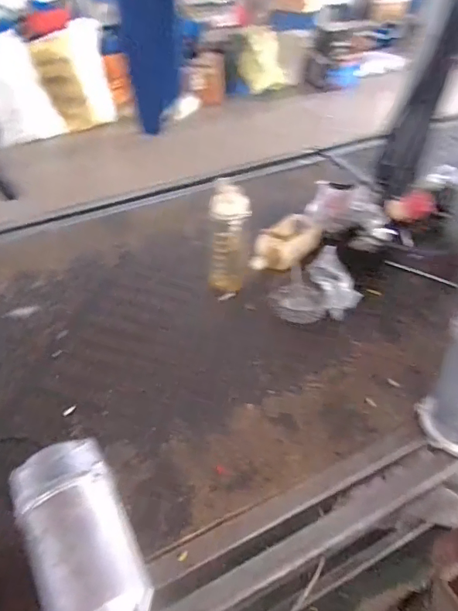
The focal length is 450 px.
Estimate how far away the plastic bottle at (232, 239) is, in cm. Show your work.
Endpoints: (226, 179), (224, 299)
True size ≈ 26.6 cm
Apparent size = √((226 − 224)² + (299 − 179)²) = 120 px
Depth = focal length × true size ÷ apparent size = 450 × 26.6 ÷ 120 = 99.8 cm
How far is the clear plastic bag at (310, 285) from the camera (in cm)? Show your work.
Endpoints: (277, 316), (346, 268)
True size ≈ 19.3 cm
Apparent size = √((346 − 277)² + (316 − 268)²) = 84 px
Depth = focal length × true size ÷ apparent size = 450 × 19.3 ÷ 84 = 103.4 cm
